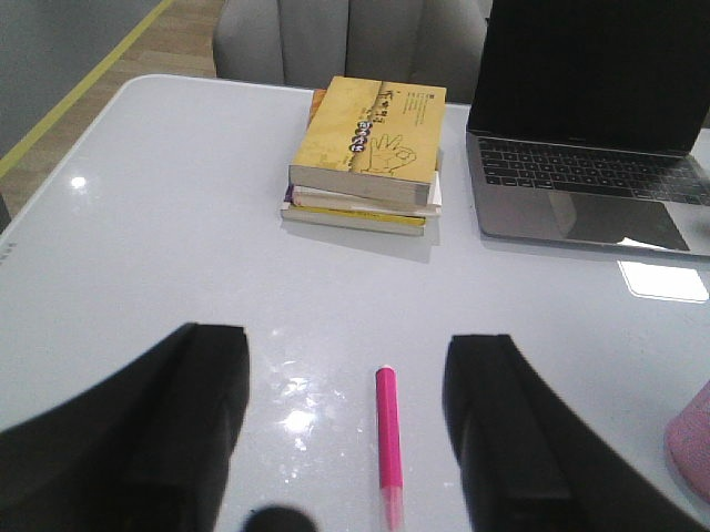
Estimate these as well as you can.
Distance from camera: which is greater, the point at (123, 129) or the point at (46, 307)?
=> The point at (123, 129)
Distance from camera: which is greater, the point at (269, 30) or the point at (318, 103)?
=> The point at (269, 30)
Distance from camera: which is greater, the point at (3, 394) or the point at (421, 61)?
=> The point at (421, 61)
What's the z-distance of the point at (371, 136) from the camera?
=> 59.7 cm
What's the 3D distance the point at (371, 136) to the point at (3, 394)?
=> 40.7 cm
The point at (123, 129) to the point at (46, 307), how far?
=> 29.4 cm
